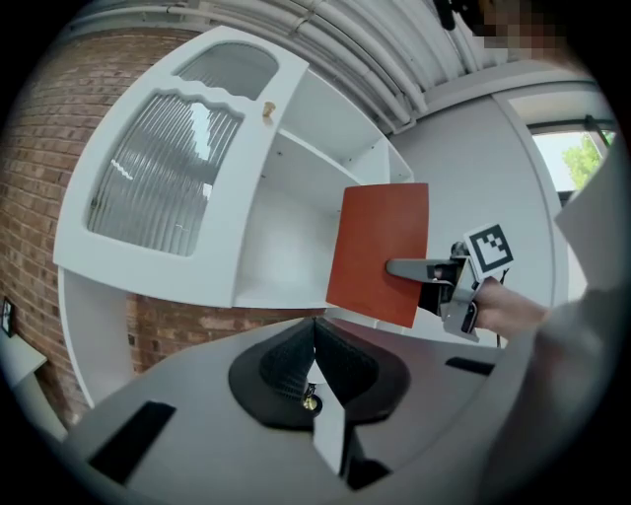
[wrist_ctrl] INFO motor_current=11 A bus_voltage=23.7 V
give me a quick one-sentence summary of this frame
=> A fisheye view of a white cabinet with a ribbed-glass door standing open against a brick wall, while a hand-held gripper with a square black-and-white marker holds a flat reddish-brown item in front of it.
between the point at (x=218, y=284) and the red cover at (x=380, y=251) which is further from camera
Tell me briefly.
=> The red cover at (x=380, y=251).
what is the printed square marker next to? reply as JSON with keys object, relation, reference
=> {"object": "printed square marker", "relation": "next to", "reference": "reddish-brown flat item"}
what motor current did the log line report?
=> The log line reported a motor current of 11 A.
